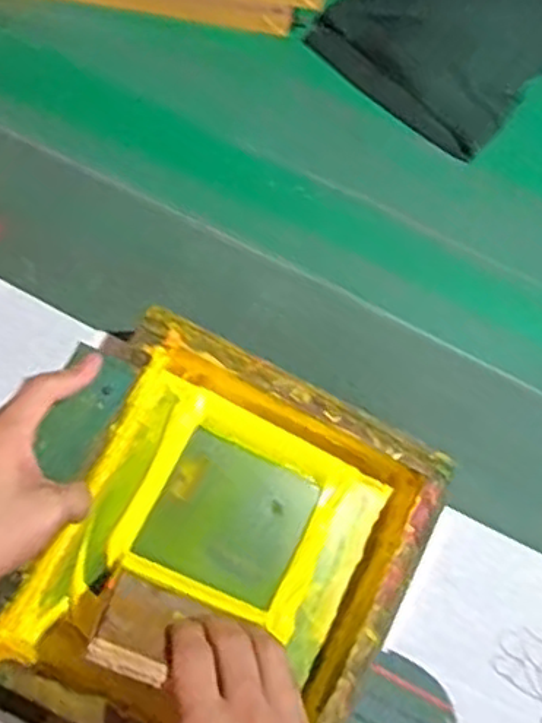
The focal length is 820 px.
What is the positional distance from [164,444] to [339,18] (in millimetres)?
418

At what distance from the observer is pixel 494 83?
686 millimetres

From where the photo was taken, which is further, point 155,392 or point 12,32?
point 12,32

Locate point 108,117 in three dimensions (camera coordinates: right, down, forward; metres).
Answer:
(-0.135, -0.202, 0.664)

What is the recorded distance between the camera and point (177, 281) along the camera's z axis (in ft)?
2.076

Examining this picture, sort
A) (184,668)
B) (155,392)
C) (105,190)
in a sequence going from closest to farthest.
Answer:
1. (184,668)
2. (155,392)
3. (105,190)

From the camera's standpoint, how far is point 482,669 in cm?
56.8

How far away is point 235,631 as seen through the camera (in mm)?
456

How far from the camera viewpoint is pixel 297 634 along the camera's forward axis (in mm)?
556

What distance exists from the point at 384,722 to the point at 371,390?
9.07 inches

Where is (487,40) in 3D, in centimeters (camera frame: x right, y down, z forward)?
(18.7, -28.1, 70.8)

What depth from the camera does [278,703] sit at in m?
0.431

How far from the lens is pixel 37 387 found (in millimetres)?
481

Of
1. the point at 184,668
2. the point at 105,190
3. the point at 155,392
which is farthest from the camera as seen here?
the point at 105,190

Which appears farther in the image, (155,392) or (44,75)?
(44,75)

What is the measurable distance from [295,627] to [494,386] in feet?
0.780

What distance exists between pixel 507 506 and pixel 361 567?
148 millimetres

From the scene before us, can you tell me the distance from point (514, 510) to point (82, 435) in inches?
13.38

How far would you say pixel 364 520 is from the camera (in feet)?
1.884

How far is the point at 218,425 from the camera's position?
58.2 centimetres

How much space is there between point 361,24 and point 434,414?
352 millimetres

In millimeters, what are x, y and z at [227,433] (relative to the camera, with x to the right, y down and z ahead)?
(-32, 49, 582)
